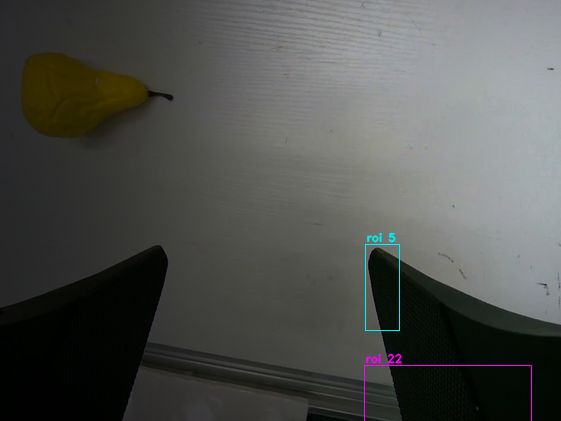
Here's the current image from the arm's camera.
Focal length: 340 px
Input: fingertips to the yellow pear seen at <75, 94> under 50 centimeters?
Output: Yes
